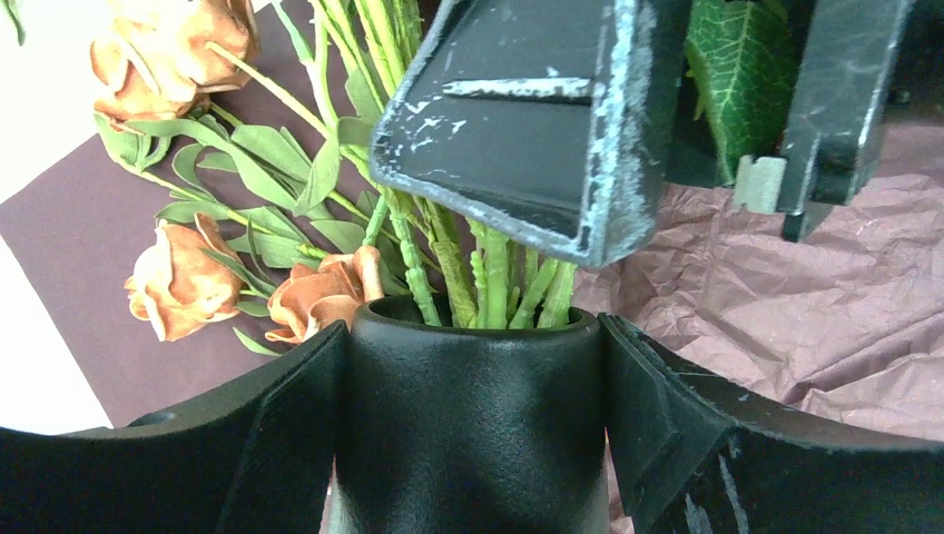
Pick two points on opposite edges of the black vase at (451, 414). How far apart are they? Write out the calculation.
Real span ≈ 6.5 cm
Edges: (338, 414), (603, 414)
Apparent span = 603 − 338 = 265 px
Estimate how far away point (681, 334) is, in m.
0.196
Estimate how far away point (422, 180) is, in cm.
11.6
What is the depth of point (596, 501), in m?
0.113
